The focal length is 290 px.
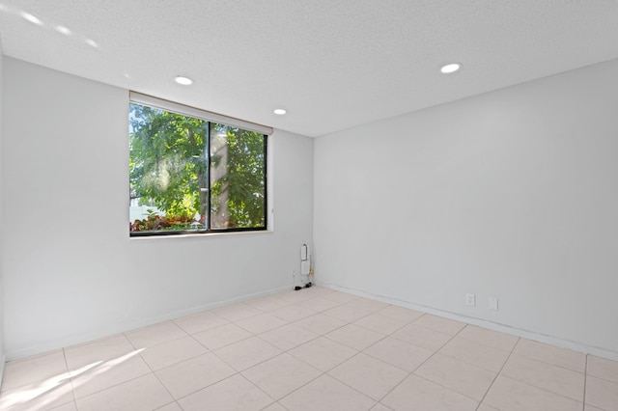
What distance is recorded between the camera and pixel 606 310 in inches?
93.4

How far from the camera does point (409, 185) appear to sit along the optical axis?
142 inches

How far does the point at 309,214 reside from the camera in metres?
4.74

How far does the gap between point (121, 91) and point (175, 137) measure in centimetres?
69

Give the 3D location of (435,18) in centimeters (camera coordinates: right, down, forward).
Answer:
(81, -118, 185)

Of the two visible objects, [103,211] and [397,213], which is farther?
[397,213]

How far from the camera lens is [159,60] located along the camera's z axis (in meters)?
2.34

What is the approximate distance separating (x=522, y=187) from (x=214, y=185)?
3.39 meters

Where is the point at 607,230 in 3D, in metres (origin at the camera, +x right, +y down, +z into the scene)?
(2.43, 0.20, 2.38)

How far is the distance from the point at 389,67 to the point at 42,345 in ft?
12.3

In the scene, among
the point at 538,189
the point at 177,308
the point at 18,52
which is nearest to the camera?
the point at 18,52

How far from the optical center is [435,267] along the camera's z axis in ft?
11.0

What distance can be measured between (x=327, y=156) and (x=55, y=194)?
3.28m

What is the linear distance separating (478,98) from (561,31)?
3.54ft

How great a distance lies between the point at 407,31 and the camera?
6.49ft

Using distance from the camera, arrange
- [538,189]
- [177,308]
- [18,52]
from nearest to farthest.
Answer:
[18,52], [538,189], [177,308]

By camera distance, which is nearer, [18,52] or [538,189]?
[18,52]

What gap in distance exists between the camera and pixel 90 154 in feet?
8.90

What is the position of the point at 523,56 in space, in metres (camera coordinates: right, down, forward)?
(1.70, -1.18, 2.31)

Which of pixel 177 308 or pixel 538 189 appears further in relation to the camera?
pixel 177 308

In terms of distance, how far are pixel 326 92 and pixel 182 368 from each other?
277cm

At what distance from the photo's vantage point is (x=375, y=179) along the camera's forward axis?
396 centimetres

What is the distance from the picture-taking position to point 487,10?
1777mm
